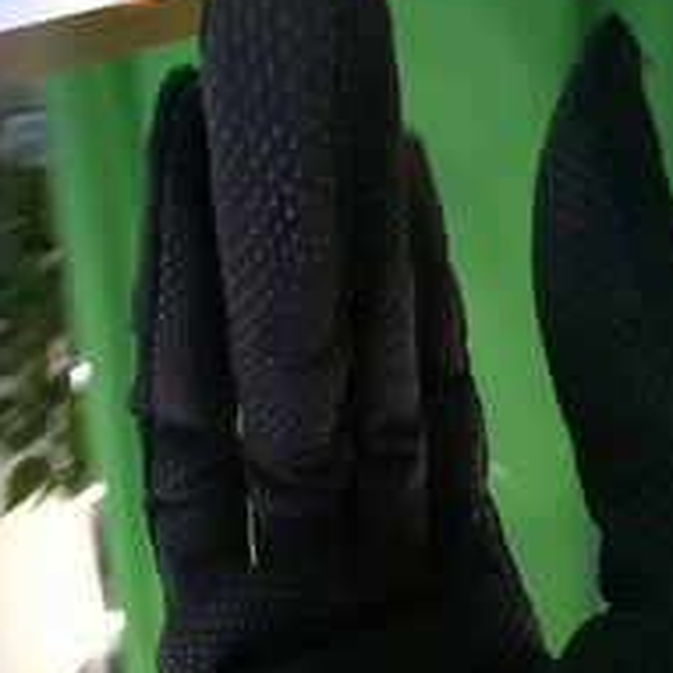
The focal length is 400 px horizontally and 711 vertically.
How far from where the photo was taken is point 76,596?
2989 millimetres

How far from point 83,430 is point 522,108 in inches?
111.23

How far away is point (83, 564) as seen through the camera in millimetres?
3062

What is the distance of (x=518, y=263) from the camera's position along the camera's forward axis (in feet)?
3.39

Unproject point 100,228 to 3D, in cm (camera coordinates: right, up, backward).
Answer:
(-70.4, 18.1, -118.3)

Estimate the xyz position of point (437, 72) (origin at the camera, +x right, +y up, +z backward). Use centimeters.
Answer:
(26.1, 38.5, -104.2)

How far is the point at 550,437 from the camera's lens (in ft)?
3.21

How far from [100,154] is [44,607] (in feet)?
8.13

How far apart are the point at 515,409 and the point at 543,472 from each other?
10.7 cm

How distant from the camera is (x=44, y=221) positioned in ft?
8.02

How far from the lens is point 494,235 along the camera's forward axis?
3.439ft

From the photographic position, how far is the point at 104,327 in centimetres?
121.2

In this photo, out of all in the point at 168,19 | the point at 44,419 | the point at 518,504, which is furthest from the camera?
the point at 44,419

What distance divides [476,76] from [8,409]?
2880 millimetres

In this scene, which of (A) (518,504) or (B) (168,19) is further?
(A) (518,504)

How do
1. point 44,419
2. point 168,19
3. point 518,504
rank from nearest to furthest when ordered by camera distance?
1. point 168,19
2. point 518,504
3. point 44,419

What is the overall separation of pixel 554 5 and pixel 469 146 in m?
0.26

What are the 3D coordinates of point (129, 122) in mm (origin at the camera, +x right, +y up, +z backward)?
(-634, 368, -1213)

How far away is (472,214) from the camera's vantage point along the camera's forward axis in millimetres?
1059

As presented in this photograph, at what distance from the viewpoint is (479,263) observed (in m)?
1.06

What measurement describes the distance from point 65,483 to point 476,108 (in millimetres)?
2849

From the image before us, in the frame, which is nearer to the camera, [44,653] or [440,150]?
[440,150]
